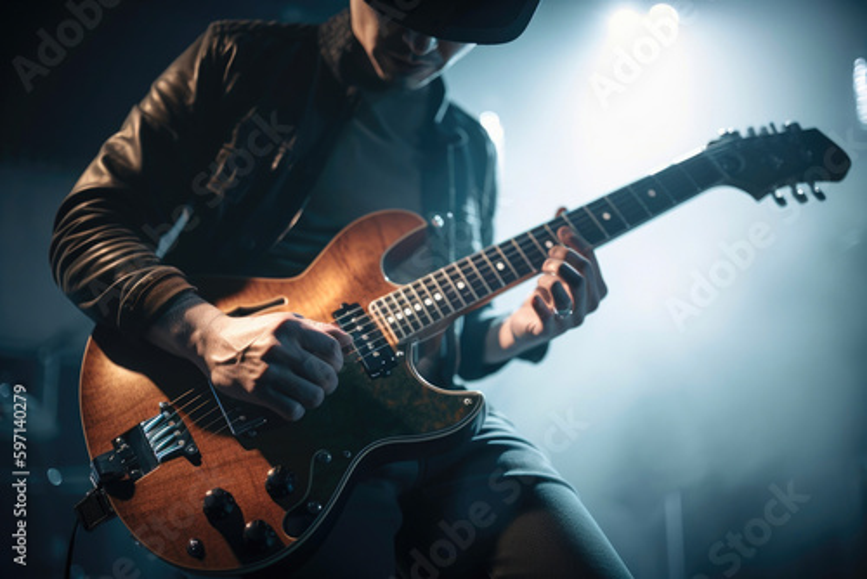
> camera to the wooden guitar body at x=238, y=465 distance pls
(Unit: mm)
512 millimeters
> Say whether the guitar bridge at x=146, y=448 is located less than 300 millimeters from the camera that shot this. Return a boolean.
false
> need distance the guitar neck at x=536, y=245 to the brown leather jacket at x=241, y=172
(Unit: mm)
404 millimeters
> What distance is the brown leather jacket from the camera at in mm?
715 millimeters
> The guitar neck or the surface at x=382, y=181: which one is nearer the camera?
the guitar neck
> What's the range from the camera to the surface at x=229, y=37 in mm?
757 millimeters
